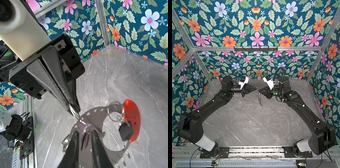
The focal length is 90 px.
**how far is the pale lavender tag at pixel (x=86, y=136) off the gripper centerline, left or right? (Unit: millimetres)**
3 to the right

